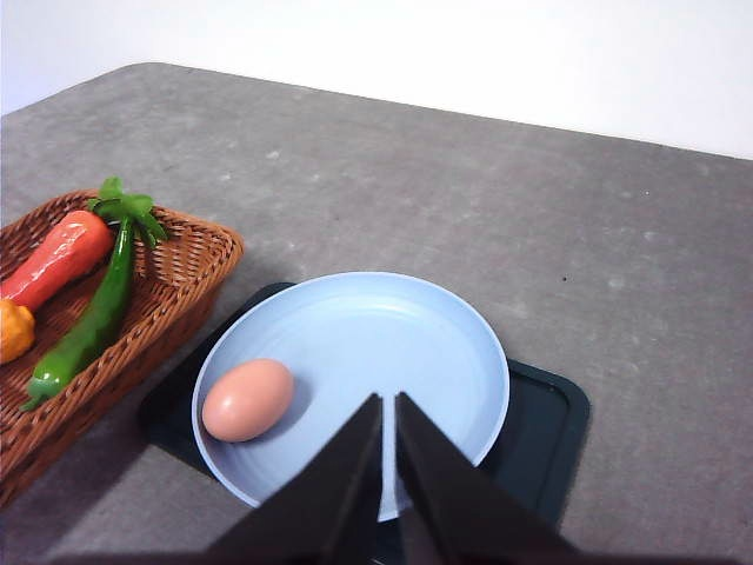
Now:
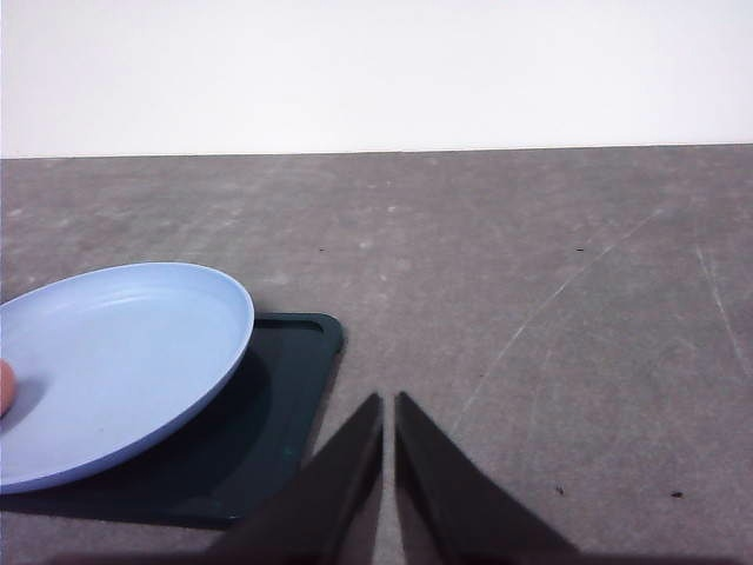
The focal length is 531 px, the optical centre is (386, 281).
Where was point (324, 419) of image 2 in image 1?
[564, 518]
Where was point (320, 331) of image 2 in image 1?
[566, 404]
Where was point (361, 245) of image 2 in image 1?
[611, 284]
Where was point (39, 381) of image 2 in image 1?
[307, 382]
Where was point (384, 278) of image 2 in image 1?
[636, 341]
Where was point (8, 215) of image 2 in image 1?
[267, 157]
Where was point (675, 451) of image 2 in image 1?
out of view
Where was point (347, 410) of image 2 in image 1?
[590, 515]
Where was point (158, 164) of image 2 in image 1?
[398, 114]
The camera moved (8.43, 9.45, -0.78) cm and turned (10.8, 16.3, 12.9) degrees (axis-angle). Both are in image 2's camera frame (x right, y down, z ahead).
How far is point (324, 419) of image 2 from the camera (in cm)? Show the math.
Same point in image 1: (564, 518)
Lens distortion: small
With the camera's turn undone = (564, 518) rotated by (-10.8, -16.3, -12.9) degrees = (477, 596)
Parallax in y = 596 − 419 = 177 px
Pixels from centre = 596 − 281 = 315 px
Depth = (focal length × move down − pixels from centre × move ahead) ÷ parallax = (531 × 9.45 − 315 × (-0.78)) ÷ 177 = (5017.95 − (-245.7)) ÷ 177 = 5263.65 ÷ 177 = 29.7 cm
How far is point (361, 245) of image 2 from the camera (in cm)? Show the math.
Same point in image 1: (611, 284)
Lens distortion: small
With the camera's turn undone = (611, 284) rotated by (-10.8, -16.3, -12.9) degrees = (457, 350)
Parallax in y = 350 − 245 = 105 px
Pixels from centre = 350 − 281 = 69 px
Depth = (focal length × move down − pixels from centre × move ahead) ÷ parallax = (531 × 9.45 − 69 × (-0.78)) ÷ 105 = (5017.95 − (-53.82)) ÷ 105 = 5071.77 ÷ 105 = 48.3 cm
